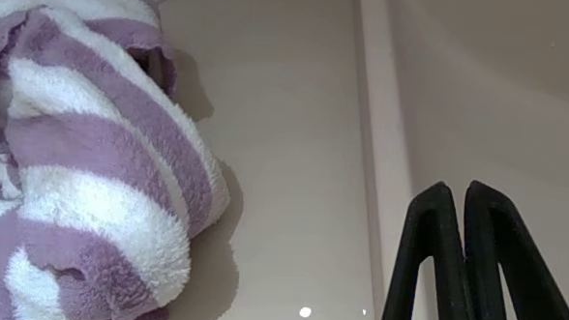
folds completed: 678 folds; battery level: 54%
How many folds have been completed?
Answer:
678 folds have been completed.
Please report the distance between the lens and the lilac-and-white striped towel at (57, 157). (in cm) A rough figure will do.
Answer:
28 centimeters
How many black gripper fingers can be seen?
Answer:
Two fingers
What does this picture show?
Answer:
A crumpled striped fabric item lies on a smooth pale surface, with a dark two-fingered gripper reaching in from the lower right.
